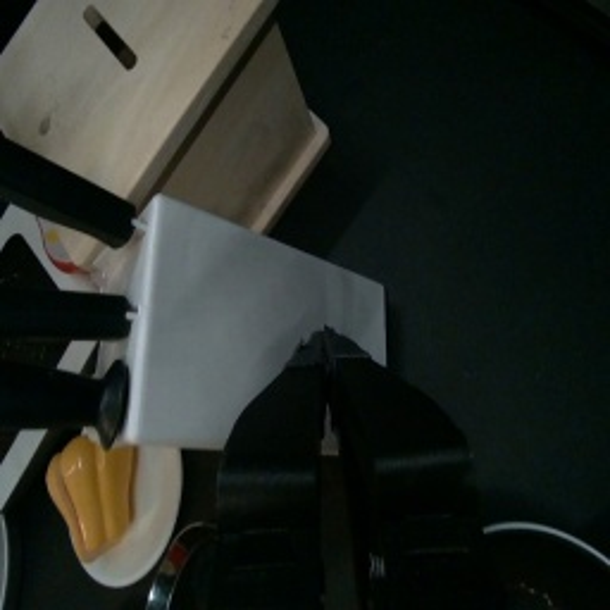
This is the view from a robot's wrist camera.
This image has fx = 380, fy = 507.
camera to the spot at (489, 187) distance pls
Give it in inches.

9.3 inches

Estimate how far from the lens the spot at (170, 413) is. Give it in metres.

0.118 metres

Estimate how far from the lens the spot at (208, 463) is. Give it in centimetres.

25.2 centimetres

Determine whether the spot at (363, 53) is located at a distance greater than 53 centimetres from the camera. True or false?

false

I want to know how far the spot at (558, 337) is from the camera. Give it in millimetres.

202 millimetres

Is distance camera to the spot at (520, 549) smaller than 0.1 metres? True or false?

false

